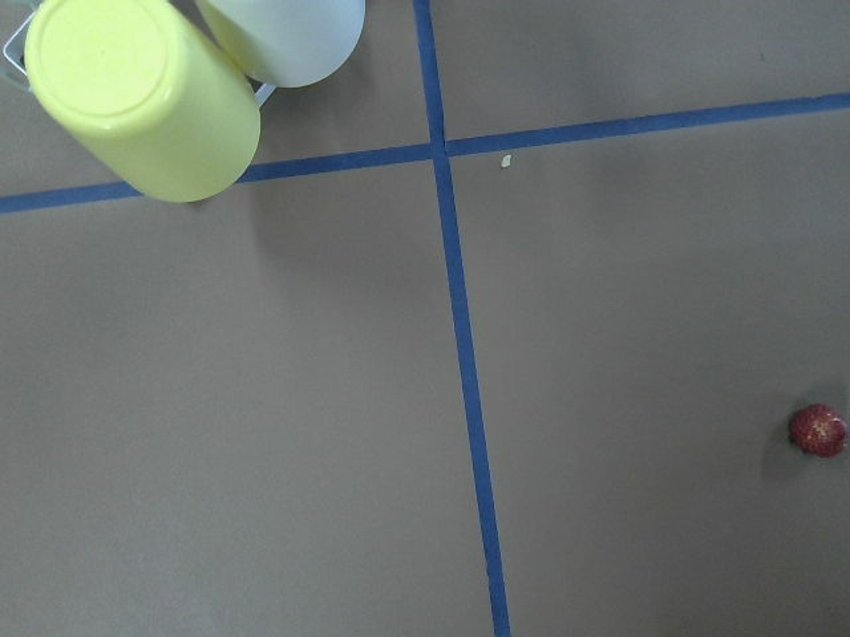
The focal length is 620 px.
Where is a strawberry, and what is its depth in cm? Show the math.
Position in the image: (818, 430)
Endpoints: (818, 405), (818, 455)
Apparent span = 455 - 405 = 50 px
Actual span ≈ 3.0 cm
Depth = focal length × actual span / apparent span = 620 × 3.0 / 50 = 37.2 cm
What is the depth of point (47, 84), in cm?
21.3
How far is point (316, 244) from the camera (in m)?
0.374
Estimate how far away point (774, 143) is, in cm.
38.2
